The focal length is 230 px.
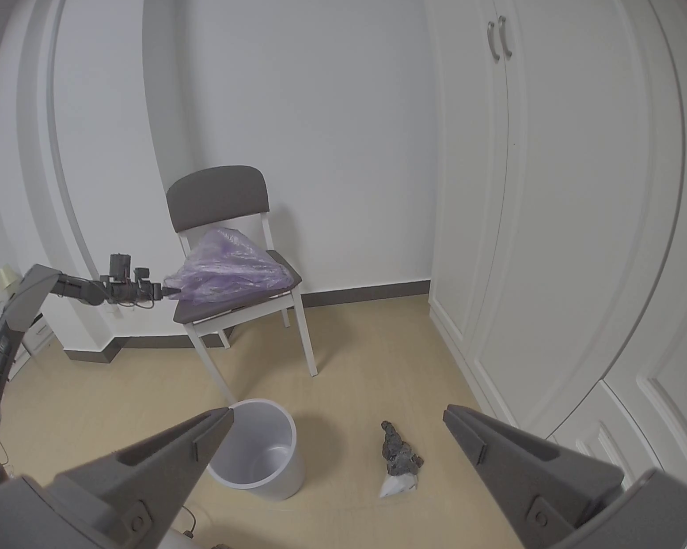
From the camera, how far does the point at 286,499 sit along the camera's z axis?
439 mm

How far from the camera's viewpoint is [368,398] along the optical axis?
2.430 ft

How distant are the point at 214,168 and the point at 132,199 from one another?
1.278 feet

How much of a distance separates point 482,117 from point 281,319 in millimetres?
1213

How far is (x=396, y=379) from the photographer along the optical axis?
0.805 meters

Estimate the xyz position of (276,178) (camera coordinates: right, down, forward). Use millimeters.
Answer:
(-303, -449, 999)

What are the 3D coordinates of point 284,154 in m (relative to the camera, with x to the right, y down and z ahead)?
(-0.258, -0.545, 0.957)

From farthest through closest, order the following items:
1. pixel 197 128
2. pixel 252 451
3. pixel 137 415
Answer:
pixel 197 128 > pixel 137 415 > pixel 252 451

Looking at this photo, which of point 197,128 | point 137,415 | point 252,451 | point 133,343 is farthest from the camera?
point 133,343

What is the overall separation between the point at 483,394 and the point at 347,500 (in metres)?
0.530

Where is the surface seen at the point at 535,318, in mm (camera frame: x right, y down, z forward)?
(428, 88, 412)

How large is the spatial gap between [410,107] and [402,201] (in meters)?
0.443

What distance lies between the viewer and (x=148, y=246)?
797 mm

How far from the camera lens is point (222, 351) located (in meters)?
0.998

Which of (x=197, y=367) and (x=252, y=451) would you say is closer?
(x=252, y=451)

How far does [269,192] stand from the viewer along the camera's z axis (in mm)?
1022

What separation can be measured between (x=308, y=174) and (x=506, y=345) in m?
0.998

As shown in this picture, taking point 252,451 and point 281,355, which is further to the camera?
point 281,355

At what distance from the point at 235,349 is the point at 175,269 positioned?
471 mm

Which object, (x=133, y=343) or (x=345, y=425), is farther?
(x=133, y=343)

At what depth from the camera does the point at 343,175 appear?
1019 millimetres

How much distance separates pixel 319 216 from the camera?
109.3 centimetres

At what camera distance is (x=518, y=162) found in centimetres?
41.6
